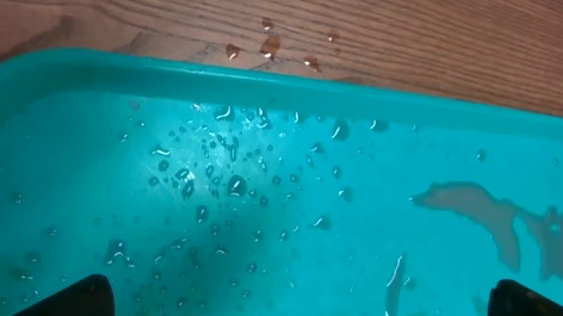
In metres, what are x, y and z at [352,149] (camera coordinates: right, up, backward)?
(0.040, 0.005, -0.217)

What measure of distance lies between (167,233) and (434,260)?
6.47 inches

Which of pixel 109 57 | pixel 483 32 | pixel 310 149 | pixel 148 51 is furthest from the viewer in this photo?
pixel 483 32

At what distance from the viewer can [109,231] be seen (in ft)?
0.569

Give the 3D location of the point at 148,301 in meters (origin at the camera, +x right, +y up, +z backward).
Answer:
(-0.061, -0.066, -0.180)

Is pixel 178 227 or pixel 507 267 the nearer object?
pixel 178 227

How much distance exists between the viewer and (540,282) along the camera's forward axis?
28.0 centimetres

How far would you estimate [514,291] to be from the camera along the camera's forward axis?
0.083 m

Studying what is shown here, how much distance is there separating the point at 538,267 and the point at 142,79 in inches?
11.77

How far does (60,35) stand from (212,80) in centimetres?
6.6

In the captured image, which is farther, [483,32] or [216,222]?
[483,32]

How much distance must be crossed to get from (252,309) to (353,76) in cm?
13.8

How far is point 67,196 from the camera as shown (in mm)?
167

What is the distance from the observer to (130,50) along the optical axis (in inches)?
7.00

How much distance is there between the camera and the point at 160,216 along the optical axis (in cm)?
18.1

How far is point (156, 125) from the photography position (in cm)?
17.9

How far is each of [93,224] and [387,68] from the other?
17.6 cm

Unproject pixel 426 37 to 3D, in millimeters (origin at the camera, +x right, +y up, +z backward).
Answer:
(91, 76, -239)

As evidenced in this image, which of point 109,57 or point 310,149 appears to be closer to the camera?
point 109,57

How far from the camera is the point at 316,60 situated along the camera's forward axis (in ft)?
0.694

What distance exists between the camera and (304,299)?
208 millimetres

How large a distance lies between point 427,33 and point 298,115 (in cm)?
10.5

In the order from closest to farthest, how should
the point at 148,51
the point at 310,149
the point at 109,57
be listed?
1. the point at 109,57
2. the point at 148,51
3. the point at 310,149
